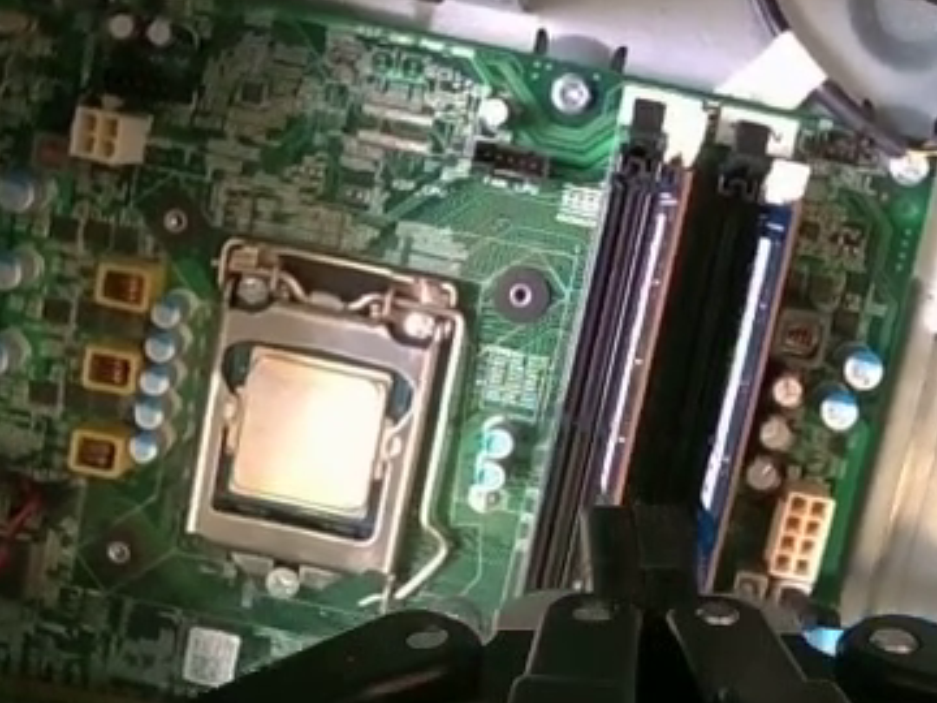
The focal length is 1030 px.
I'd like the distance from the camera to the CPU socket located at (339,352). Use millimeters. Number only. 216
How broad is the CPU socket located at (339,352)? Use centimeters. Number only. 5.1
